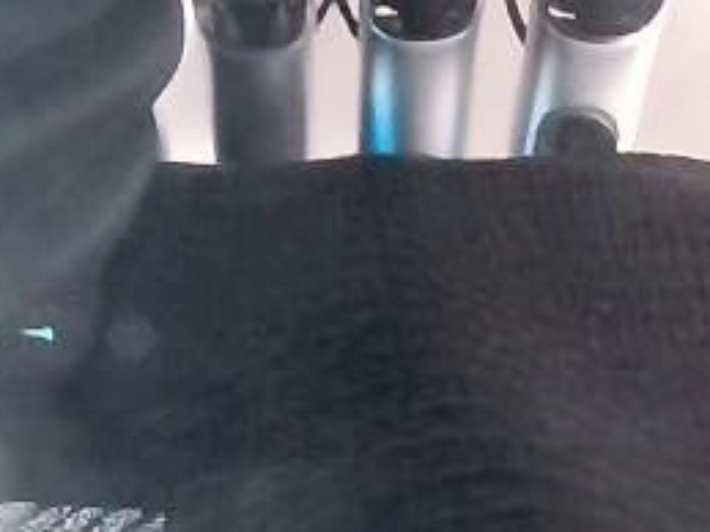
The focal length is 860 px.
- What's the z-distance of pixel (34, 327) from the camera, in cm?
- Relative to the camera, pixel (34, 327) sits at a depth of 8 centimeters.
- Camera-to-pixel (546, 409) range, in cm?
- The depth of pixel (546, 409) is 8 centimeters.
- Pixel (442, 86) and pixel (513, 489): which one is nearer to the camera?
- Checking pixel (442, 86) against pixel (513, 489), the one with less depth is pixel (513, 489).
- Order pixel (116, 149) and pixel (363, 187) by distance to the camera: which is closest?
- Pixel (116, 149) and pixel (363, 187) differ in depth, and the closer of them is pixel (116, 149).
- Please report the distance between the lens and pixel (489, 201). (Unit: cm)
- As far as I can tell, pixel (489, 201) is 10 centimeters from the camera.
- What is the Euclidean distance between pixel (513, 489) and pixel (546, 409), in cm?
- The straight-line distance between pixel (513, 489) and pixel (546, 409) is 1 centimeter.
- dist pixel (442, 86) to pixel (34, 327), in cm?
- The segment joining pixel (442, 86) and pixel (34, 327) has a length of 8 centimeters.
